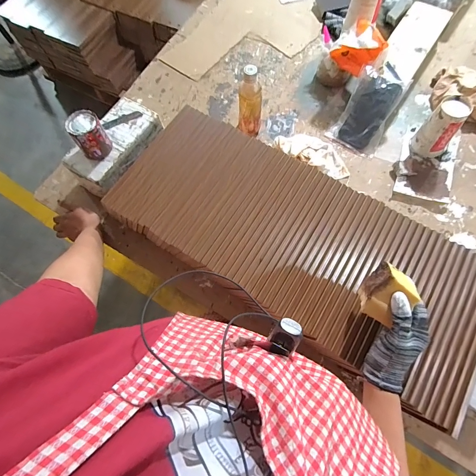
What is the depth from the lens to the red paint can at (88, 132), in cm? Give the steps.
Edges: (73, 112), (106, 157)
Real size across the line of sight ≈ 11.7 cm
Apparent size = √((106 - 73)² + (157 - 112)²) = 56 px
Focal length ≈ 280 px
Distance from the camera = focal length · real size / apparent size = 280 · 11.7 / 56 = 58.5 cm
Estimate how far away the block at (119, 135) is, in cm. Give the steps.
Edges: (154, 112), (82, 186)
Real size across the line of sight ≈ 24.3 cm
Apparent size = √((154 - 82)² + (186 - 112)²) = 103 px
Distance from the camera = focal length · real size / apparent size = 280 · 24.3 / 103 = 66.1 cm
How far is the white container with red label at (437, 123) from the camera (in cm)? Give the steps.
Edges: (462, 96), (419, 156)
Real size across the line of sight ≈ 17.2 cm
Apparent size = √((462 - 419)² + (156 - 96)²) = 74 px
Distance from the camera = focal length · real size / apparent size = 280 · 17.2 / 74 = 65.1 cm
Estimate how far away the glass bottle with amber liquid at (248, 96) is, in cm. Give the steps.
Edges: (251, 64), (249, 136)
Real size across the line of sight ≈ 17.1 cm
Apparent size = √((251 - 249)² + (136 - 64)²) = 72 px
Distance from the camera = focal length · real size / apparent size = 280 · 17.1 / 72 = 66.5 cm
